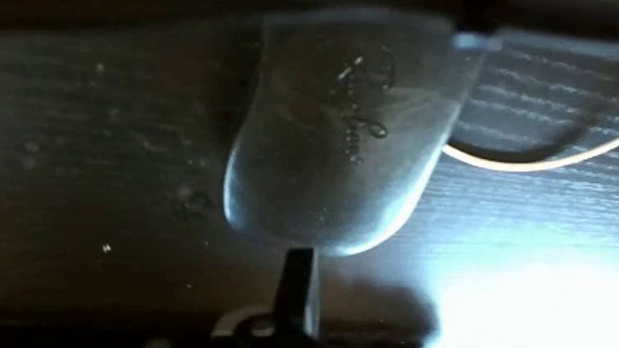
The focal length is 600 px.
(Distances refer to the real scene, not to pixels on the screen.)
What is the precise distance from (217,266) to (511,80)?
0.526 ft

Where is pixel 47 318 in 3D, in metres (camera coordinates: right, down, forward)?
(-0.128, 0.072, 0.306)

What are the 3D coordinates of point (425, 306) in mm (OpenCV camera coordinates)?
(65, 75, 329)

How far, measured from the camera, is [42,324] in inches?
12.18

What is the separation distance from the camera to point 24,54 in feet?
0.718

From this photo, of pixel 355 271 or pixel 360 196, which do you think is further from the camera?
pixel 355 271

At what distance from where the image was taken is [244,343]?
0.362ft

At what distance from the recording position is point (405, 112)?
8.32 inches

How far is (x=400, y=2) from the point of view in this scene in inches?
7.73

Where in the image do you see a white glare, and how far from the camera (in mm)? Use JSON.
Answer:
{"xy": [546, 324], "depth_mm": 349}

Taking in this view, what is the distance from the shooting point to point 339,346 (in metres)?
0.335

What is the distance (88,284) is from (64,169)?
70 millimetres

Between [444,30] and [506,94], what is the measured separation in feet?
0.181

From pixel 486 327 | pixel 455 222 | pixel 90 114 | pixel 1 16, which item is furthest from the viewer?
pixel 486 327

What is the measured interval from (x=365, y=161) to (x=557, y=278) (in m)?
0.168

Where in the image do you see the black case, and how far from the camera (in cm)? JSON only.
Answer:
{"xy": [342, 138], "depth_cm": 21.4}

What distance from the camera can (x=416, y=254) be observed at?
0.986 ft

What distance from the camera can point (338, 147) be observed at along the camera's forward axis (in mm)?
216

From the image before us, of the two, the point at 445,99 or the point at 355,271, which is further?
the point at 355,271

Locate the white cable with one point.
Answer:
(546, 165)
